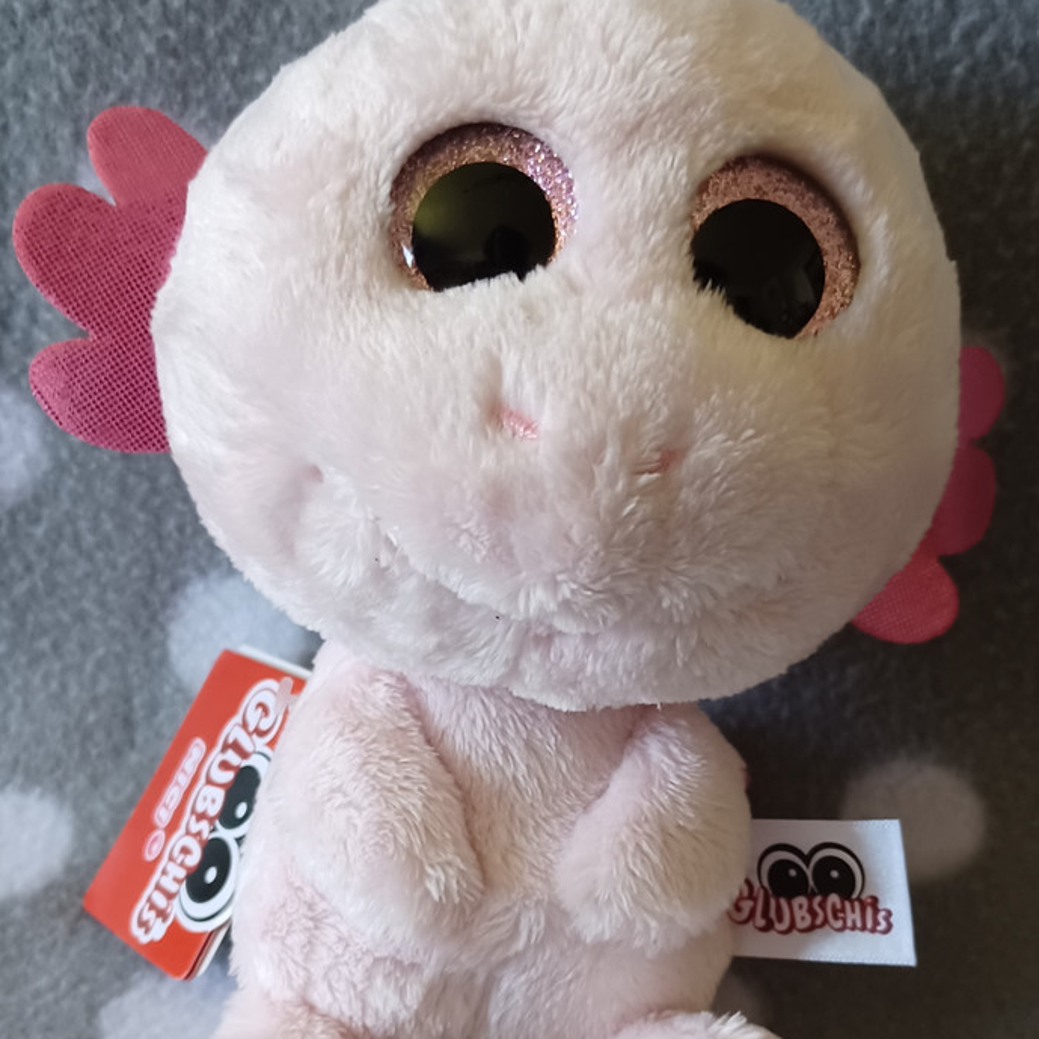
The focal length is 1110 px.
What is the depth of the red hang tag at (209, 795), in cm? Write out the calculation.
Edge pixels: (294, 664), (134, 951)
Real size ≈ 5.1 cm
Apparent size = √((294 - 134)² + (951 - 664)²) = 329 px
Distance from the camera = focal length × real size / apparent size = 1110 × 5.1 / 329 = 17.2 cm
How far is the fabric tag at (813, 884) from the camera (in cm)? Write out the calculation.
Edge pixels: (730, 914), (912, 914)
Real size ≈ 2.8 cm
Apparent size = 912 - 730 = 182 px
Distance from the camera = focal length × real size / apparent size = 1110 × 2.8 / 182 = 17.1 cm
